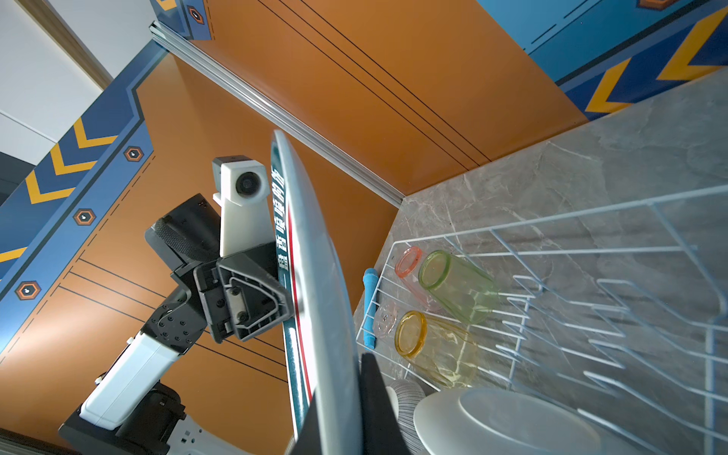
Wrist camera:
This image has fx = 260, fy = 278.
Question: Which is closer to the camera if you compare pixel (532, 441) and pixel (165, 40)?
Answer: pixel (532, 441)

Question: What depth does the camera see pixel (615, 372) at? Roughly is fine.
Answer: 25 centimetres

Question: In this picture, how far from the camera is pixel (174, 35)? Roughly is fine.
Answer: 78 centimetres

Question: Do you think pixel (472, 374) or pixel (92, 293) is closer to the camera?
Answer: pixel (472, 374)

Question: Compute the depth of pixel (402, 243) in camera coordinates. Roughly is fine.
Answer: 77 centimetres

